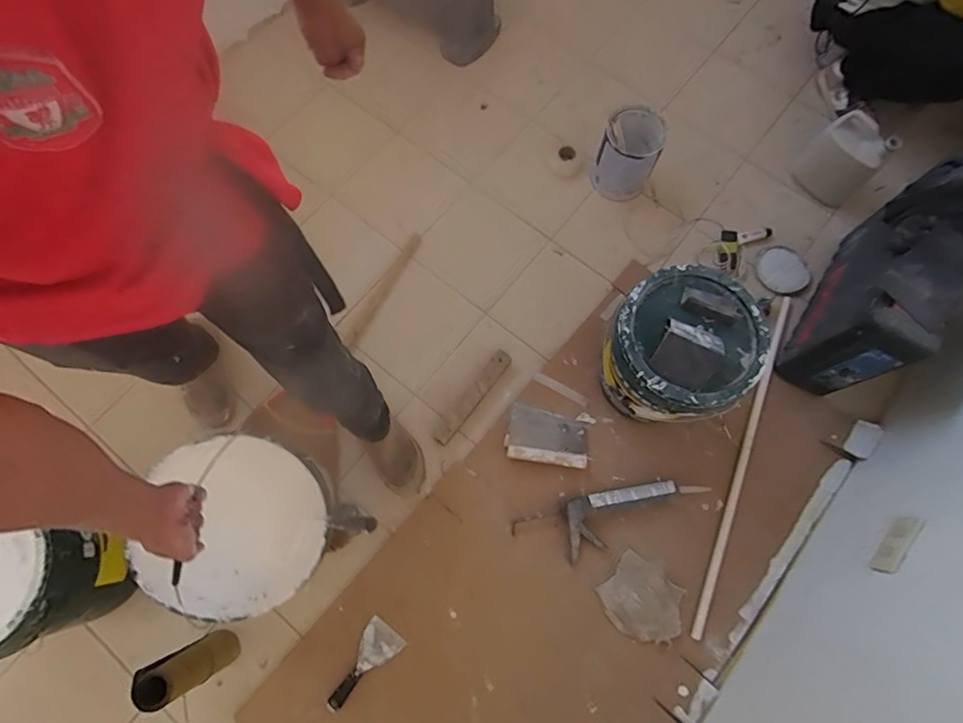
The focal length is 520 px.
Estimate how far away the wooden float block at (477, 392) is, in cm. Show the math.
Opposite edges: (506, 352), (435, 441)
Real size across the line of sight ≈ 30.4 cm
Apparent size = √((506 − 435)² + (441 − 352)²) = 114 px
Distance from the camera = focal length × real size ÷ apparent size = 520 × 30.4 ÷ 114 = 138.7 cm
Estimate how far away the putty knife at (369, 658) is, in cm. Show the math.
Opposite edges: (399, 633), (326, 706)
Real size across the line of sight ≈ 24.2 cm
Apparent size = √((399 − 326)² + (706 − 633)²) = 103 px
Distance from the camera = focal length × real size ÷ apparent size = 520 × 24.2 ÷ 103 = 122.2 cm
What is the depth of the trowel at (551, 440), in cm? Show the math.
Opposite edges: (506, 430), (588, 444)
Real size across the line of sight ≈ 21.6 cm
Apparent size = √((588 − 506)² + (444 − 430)²) = 83 px
Distance from the camera = focal length × real size ÷ apparent size = 520 × 21.6 ÷ 83 = 135.3 cm
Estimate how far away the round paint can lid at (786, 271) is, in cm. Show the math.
Opposite edges: (754, 271), (810, 271)
Real size across the line of sight ≈ 16.4 cm
Apparent size = 810 − 754 = 56 px
Distance from the camera = focal length × real size ÷ apparent size = 520 × 16.4 ÷ 56 = 152.3 cm
